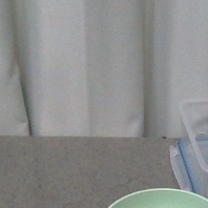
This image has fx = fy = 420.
How far away does point x=205, y=170 sit from the point where this was shot?
1: 85 cm
2: 46 cm
3: 286 cm
4: 156 cm

2

How far away does point x=32, y=86 sit from the point where this was shot?
1: 48 cm
2: 70 cm
3: 101 cm
4: 145 cm

2

How far away does point x=197, y=38 sit from the point where this was shot?
1: 63 cm
2: 245 cm
3: 32 cm
4: 124 cm

1

